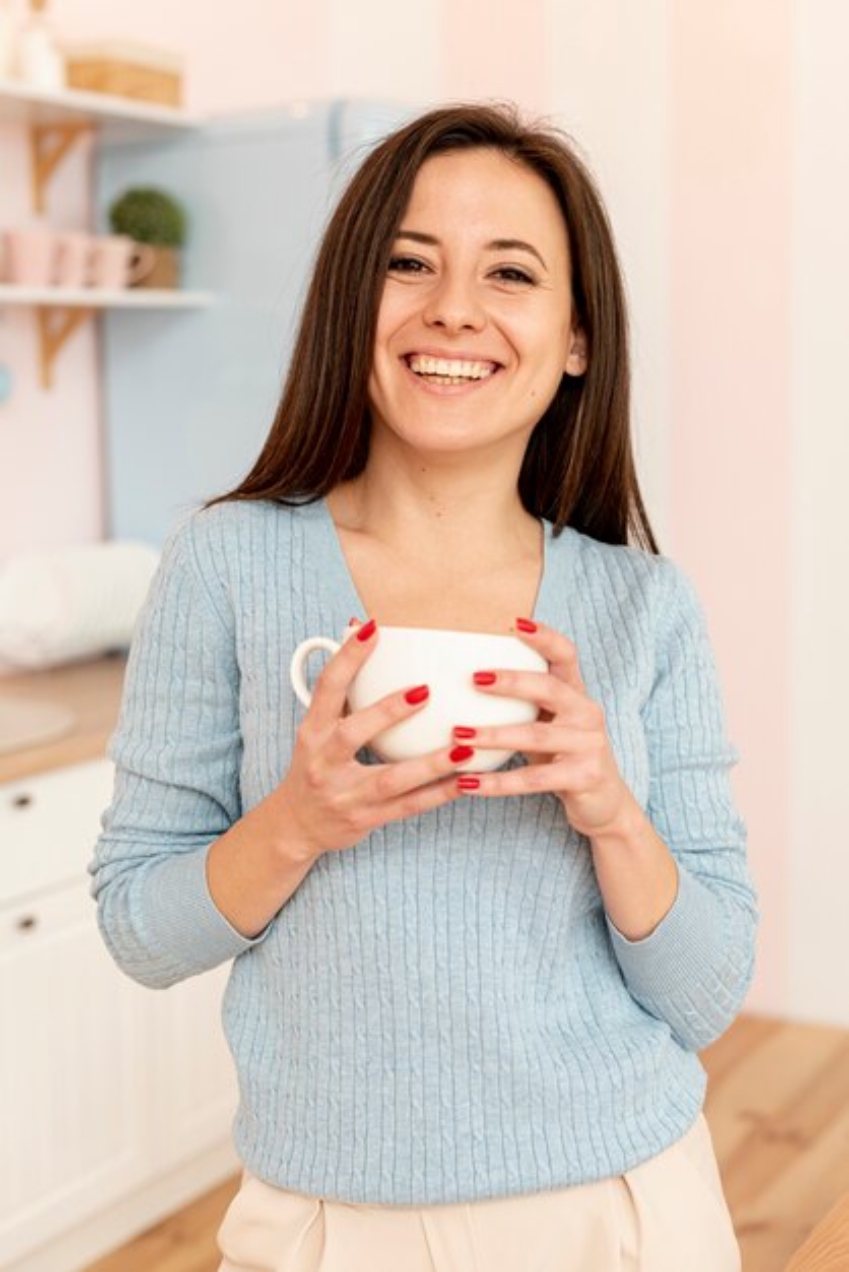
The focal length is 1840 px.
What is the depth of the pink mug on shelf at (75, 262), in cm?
302.3
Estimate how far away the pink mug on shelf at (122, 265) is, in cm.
310.0
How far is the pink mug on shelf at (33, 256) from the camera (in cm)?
293.8
